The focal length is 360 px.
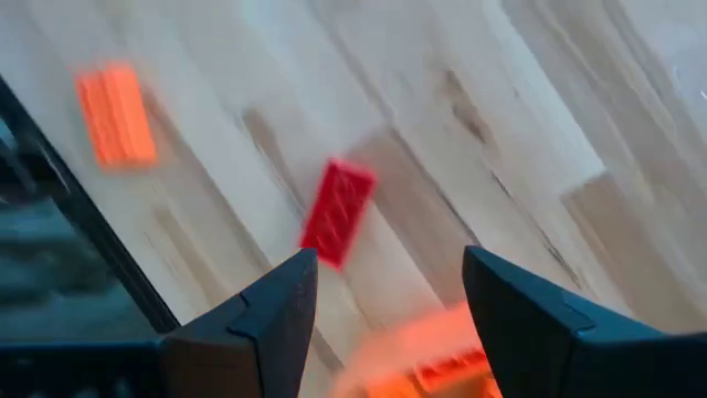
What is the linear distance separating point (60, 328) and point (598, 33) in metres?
0.442

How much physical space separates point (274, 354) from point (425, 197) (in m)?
0.181

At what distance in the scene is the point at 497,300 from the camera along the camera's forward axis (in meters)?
0.084

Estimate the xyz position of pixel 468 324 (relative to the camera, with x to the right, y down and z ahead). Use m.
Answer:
(0.066, 0.075, 0.216)

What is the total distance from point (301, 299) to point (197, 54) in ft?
0.736

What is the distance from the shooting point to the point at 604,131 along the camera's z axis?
0.214m

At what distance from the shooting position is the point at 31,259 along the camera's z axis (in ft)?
0.930

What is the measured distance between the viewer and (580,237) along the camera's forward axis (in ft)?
0.739

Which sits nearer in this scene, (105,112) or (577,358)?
(577,358)

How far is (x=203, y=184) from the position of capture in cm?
25.8

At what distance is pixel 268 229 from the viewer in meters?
0.255

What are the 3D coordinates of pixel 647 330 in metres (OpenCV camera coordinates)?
(0.050, 0.022, 0.061)

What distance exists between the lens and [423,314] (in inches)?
9.77

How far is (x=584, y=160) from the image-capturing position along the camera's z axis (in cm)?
21.8

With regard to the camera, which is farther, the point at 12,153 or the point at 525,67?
the point at 12,153

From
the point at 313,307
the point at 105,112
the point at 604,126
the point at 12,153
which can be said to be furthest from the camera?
the point at 12,153

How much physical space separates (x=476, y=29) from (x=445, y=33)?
0.018m
